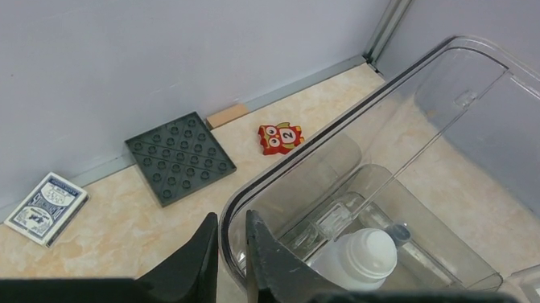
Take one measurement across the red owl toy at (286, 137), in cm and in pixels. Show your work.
True size ~ 7.0 cm
Edge pixels: (261, 141), (301, 135)
Size in pixels = sqrt((301 - 261)**2 + (141 - 135)**2) = 40 px
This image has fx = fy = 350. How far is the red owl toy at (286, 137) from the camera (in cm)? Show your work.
Depth = focal length * true size / size in pixels = 350 * 7.0 / 40 = 61.2 cm
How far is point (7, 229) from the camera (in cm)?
46.4
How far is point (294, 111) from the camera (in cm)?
62.6
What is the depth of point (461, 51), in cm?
23.7
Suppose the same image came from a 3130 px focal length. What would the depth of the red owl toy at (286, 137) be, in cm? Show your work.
Depth = focal length * true size / size in pixels = 3130 * 7.0 / 40 = 547.8 cm
